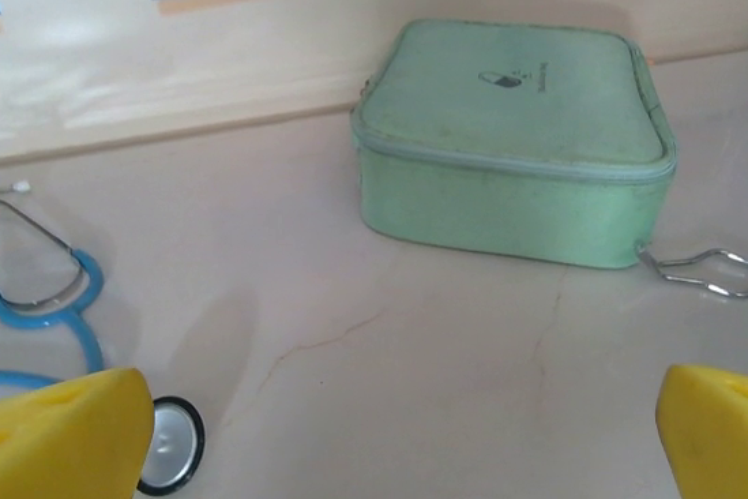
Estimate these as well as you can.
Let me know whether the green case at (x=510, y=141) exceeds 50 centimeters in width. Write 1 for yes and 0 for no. 0
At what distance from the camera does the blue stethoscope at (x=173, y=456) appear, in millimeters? 264 millimeters
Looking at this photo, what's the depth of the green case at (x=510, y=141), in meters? 0.356 meters
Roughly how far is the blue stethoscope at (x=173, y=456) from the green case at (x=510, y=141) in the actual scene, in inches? 10.5 inches
